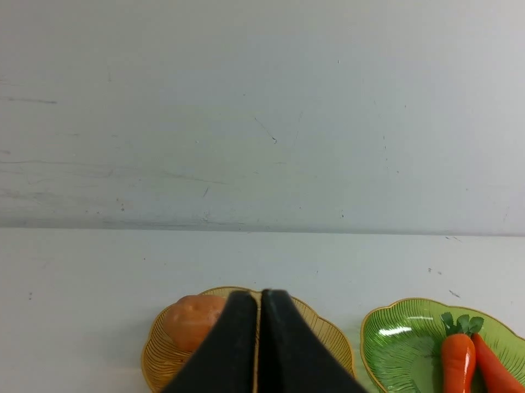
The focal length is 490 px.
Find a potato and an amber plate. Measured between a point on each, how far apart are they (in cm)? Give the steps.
Potato: at (192, 322), depth ≈ 57.8 cm
Amber plate: at (330, 333), depth ≈ 61.5 cm
Gap across the image ≈ 16.9 cm
Depth gap = 61.5 - 57.8 = 3.7 cm
Straight-line distance = sqrt(gap across the image^2 + depth gap^2) = sqrt(16.9^2 + 3.7^2) = 17.3 cm
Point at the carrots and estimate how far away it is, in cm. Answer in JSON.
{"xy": [458, 359], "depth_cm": 61.5}
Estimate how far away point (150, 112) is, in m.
0.790
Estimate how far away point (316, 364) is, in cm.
8.2
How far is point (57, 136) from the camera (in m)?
0.789
